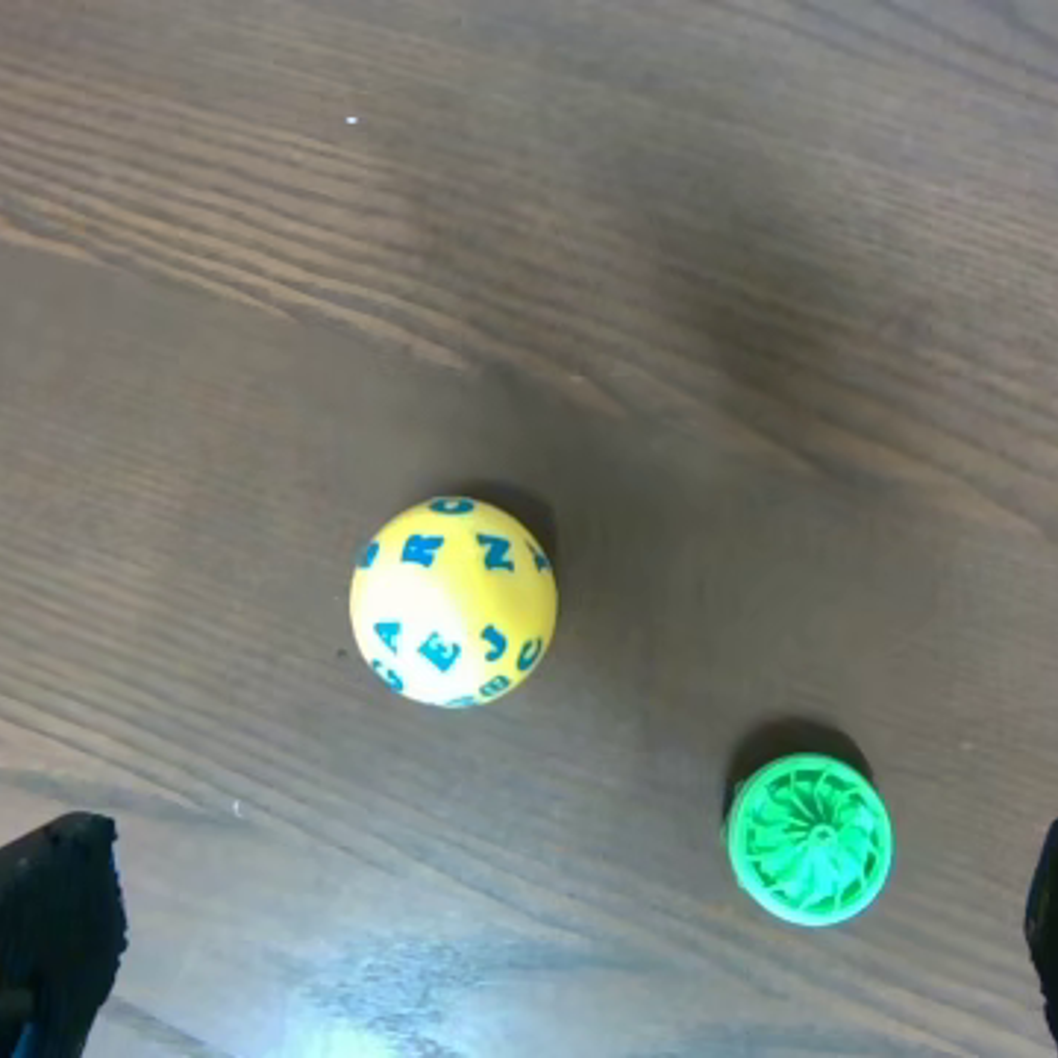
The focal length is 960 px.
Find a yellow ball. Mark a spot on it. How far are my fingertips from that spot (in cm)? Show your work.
Where the fingertips would meet: at (552, 868), depth: about 9.5 cm
Yellow ball: at (454, 577), depth: about 28.1 cm
Ahead = object depth - fingertip depth = 28.1 - 9.5 = 18.6 cm
Right of the fingertips: about -3.1 cm
Down from the fingertips: about -2.0 cm
Total distance = sqrt(ahead^2 + right^2 + down^2) = sqrt(18.6^2 + (-3.1)^2 + (-2.0)^2) = 19.0 cm
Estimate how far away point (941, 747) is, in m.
0.33
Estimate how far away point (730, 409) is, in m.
0.36
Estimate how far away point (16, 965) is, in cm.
7.9
